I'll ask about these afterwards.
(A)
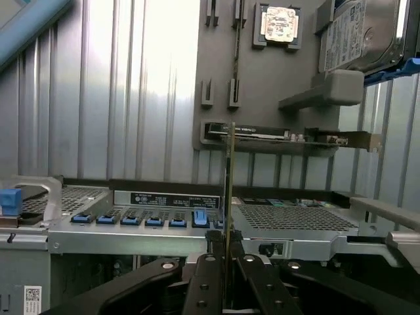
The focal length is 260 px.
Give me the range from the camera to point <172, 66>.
348 millimeters

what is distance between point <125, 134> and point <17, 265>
195 millimeters

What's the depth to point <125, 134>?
350 millimeters

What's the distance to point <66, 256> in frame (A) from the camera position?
226 millimeters

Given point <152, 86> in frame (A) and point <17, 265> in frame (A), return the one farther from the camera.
point <152, 86> in frame (A)

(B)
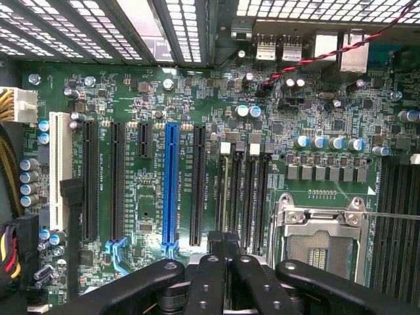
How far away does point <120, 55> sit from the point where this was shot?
170 millimeters

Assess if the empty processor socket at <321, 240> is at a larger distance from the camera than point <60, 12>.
yep

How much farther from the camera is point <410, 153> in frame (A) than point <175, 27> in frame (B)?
261 millimeters

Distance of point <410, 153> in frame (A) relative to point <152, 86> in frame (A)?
392 millimeters

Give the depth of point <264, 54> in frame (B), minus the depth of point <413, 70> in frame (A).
-37 millimeters

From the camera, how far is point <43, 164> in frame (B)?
197 millimeters

